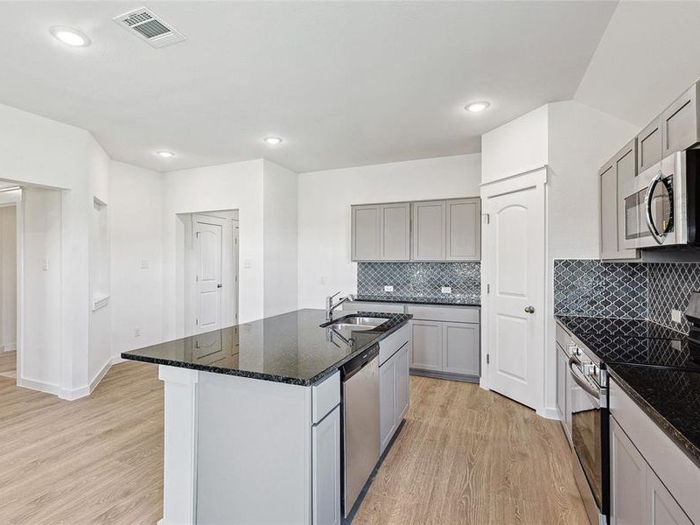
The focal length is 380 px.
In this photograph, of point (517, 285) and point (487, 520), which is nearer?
point (487, 520)

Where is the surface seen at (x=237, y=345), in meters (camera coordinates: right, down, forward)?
(-0.62, 0.45, 2.09)

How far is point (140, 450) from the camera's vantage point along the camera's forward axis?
2673 mm

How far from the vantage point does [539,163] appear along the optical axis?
340 centimetres

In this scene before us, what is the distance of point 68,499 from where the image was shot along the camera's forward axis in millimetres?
2118

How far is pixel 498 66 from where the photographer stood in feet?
8.85

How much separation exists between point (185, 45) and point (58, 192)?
245 cm

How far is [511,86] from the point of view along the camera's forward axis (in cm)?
300

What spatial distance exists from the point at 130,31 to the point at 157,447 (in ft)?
8.98

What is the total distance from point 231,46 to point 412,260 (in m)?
3.14

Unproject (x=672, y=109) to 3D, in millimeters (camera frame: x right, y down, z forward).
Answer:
(1523, -723, 1893)

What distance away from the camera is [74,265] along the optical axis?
3.73 metres

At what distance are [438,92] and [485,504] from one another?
2.84 meters

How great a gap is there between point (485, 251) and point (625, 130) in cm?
149

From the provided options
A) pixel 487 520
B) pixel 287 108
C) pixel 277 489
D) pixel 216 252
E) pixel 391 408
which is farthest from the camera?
pixel 216 252

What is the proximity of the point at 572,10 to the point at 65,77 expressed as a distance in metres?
3.32

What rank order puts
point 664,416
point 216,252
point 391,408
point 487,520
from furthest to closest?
1. point 216,252
2. point 391,408
3. point 487,520
4. point 664,416

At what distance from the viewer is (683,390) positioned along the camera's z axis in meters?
1.40

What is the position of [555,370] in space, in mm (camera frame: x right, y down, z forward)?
(1706, 902, 3291)

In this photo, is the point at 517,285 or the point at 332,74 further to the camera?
the point at 517,285

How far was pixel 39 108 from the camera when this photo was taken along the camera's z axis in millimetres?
3218

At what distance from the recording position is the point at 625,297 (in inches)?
124

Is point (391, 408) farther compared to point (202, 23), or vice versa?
point (391, 408)
